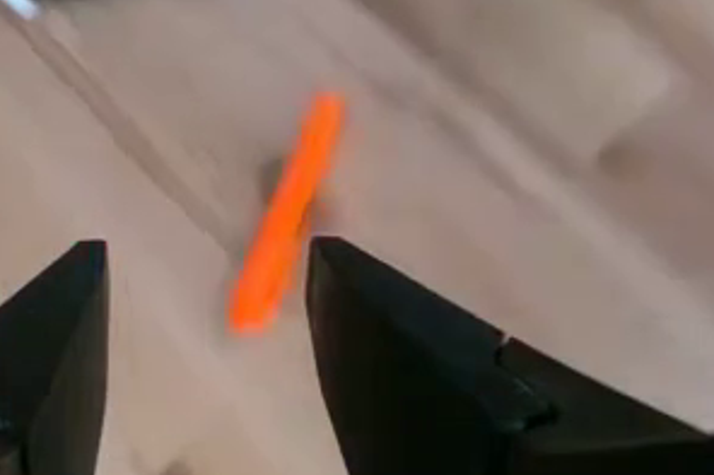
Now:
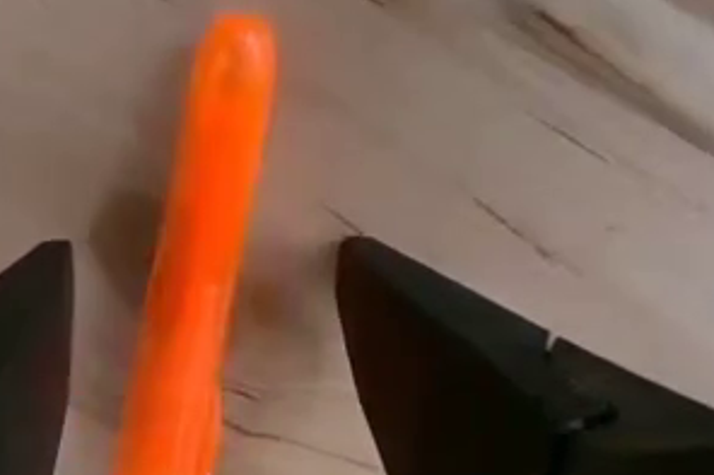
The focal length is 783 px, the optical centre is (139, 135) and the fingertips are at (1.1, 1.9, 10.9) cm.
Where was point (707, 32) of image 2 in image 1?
[509, 135]
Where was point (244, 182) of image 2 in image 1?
[321, 157]
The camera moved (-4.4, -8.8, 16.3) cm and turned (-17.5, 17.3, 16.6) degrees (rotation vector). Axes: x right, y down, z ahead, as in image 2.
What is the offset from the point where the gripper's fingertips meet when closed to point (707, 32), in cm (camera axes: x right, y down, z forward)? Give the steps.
In image 1: (509, 135)
Lens distortion: small
Corrected for the turn = (509, 135) rotated by (17.5, -17.3, -16.6) degrees = (215, -171)
Shift in x = 215 − 707 = -492 px
Pixels from centre = 215 − 139 = 76 px
Depth = (focal length × move right − pixels from centre × move ahead) / shift = (783 × (-4.4) − 76 × 16.3) / (-492) = (-3445.2 − 1238.8) / (-492) = -4684 / (-492) = 9.5 cm
Right of the camera = (x − centre x) × depth / focal length = (707 − 139) × 9.5 / 783 = 6.9 cm
Down from the camera = (y − centre y) × depth / focal length = (32 − 135) × 9.5 / 783 = -1.2 cm
Offset = (right, down, depth) − fingertips = (6.9, -1.2, 9.5) − (1.1, 1.9, 10.9) = (5.8, -3.1, -1.4) cm
Between the fingers? no
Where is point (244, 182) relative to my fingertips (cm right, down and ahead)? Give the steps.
In image 1: (321, 157)
Lens distortion: small
Corrected for the turn = (321, 157) rotated by (17.5, -17.3, -16.6) degrees = (49, -104)
Shift in y = -104 − 182 = -286 px
Pixels from centre = -104 − 135 = -239 px
Depth = (focal length × move down − pixels from centre × move ahead) / shift = (783 × (-8.8) − (-239) × 16.3) / (-286) = (-6890.4 − (-3895.7)) / (-286) = -2994.7 / (-286) = 10.5 cm
Right of the camera = (x − centre x) × depth / focal length = (244 − 139) × 10.5 / 783 = 1.4 cm
Down from the camera = (y − centre y) × depth / focal length = (182 − 135) × 10.5 / 783 = 0.6 cm
Offset = (right, down, depth) − fingertips = (1.4, 0.6, 10.5) − (1.1, 1.9, 10.9) = (0.3, -1.3, -0.4) cm
Between the fingers? maybe
